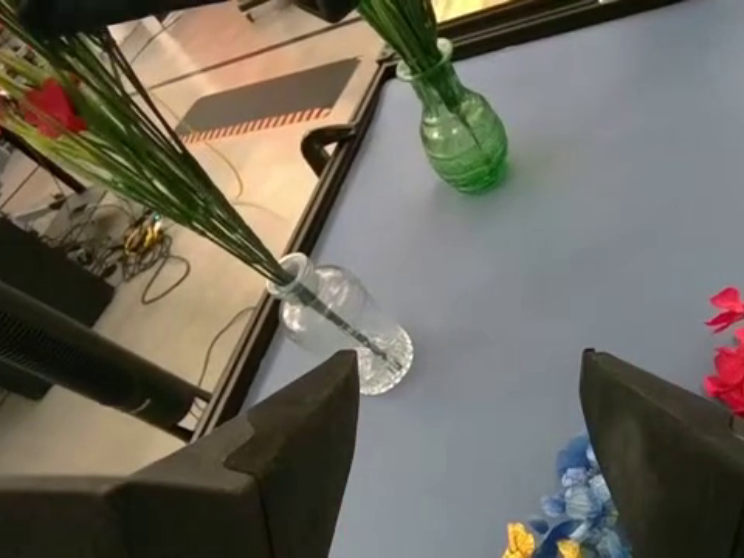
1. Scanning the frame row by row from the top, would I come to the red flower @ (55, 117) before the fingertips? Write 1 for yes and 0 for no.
1
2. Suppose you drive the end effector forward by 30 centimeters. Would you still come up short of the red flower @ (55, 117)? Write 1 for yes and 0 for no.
0
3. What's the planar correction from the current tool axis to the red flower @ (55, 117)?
left by 174 millimeters; up by 50 millimeters
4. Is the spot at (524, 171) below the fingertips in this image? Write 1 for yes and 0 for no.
0
